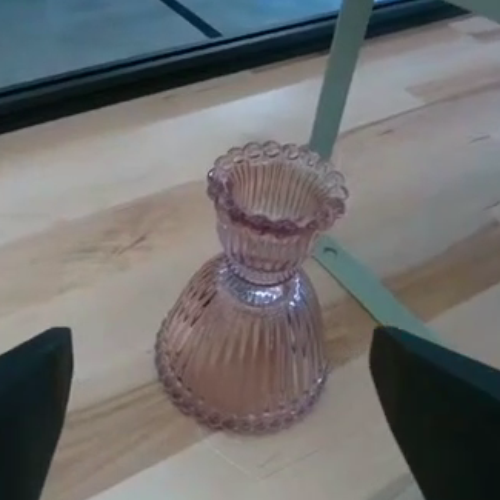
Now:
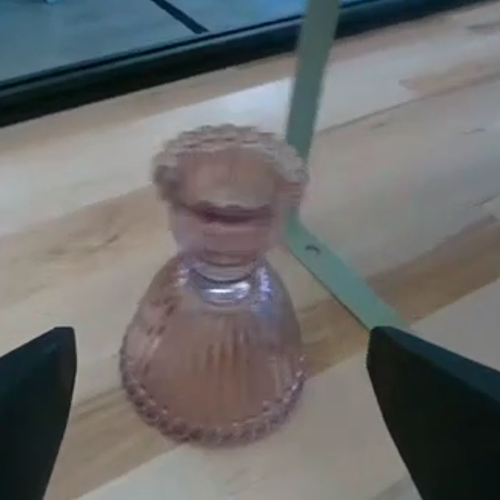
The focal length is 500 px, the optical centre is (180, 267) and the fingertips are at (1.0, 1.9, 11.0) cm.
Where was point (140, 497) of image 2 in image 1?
[178, 482]
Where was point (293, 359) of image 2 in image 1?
[318, 355]
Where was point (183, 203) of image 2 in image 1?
[240, 217]
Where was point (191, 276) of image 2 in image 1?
[229, 276]
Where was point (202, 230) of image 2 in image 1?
[252, 240]
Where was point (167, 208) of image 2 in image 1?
[219, 219]
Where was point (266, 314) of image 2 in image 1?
[297, 315]
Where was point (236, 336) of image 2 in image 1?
[269, 334]
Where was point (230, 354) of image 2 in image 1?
[262, 350]
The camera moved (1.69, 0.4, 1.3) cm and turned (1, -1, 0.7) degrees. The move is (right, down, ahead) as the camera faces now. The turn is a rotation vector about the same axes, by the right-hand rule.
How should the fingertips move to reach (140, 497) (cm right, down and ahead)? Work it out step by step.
In image 1: (178, 482)
Lens distortion: small
Without the rotation = (178, 482) rotated by (-1, 1, -0.7) degrees = (189, 492)
Disparity in x = 189 - 140 = 49 px
Pixels from centre = 189 - 180 = 9 px
Depth = (focal length * move right - pixels from centre * move ahead) / disparity = (500 * 1.69 - 9 * 1.3) / 49 = (845 - 11.7) / 49 = 833.3 / 49 = 17.0 cm
Right of the camera = (x - centre x) * depth / focal length = (140 - 180) * 17.0 / 500 = -1.4 cm
Down from the camera = (y - centre y) * depth / focal length = (497 - 267) * 17.0 / 500 = 7.8 cm
Offset = (right, down, depth) - fingertips = (-1.4, 7.8, 17.0) - (1.0, 1.9, 11.0) = (-2.4, 5.9, 6.0) cm
Would closing now pinch that exact spot? no
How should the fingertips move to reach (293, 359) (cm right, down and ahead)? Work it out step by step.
In image 1: (318, 355)
Lens distortion: small
Without the rotation = (318, 355) rotated by (-1, 1, -0.7) degrees = (329, 363)
Disparity in x = 329 - 293 = 36 px
Pixels from centre = 329 - 180 = 149 px
Depth = (focal length * move right - pixels from centre * move ahead) / disparity = (500 * 1.69 - 149 * 1.3) / 36 = (845 - 193.7) / 36 = 651.3 / 36 = 18.1 cm
Right of the camera = (x - centre x) * depth / focal length = (293 - 180) * 18.1 / 500 = 4.1 cm
Down from the camera = (y - centre y) * depth / focal length = (359 - 267) * 18.1 / 500 = 3.3 cm
Offset = (right, down, depth) - fingertips = (4.1, 3.3, 18.1) - (1.0, 1.9, 11.0) = (3.1, 1.4, 7.1) cm
Would closing now pinch that exact spot? no
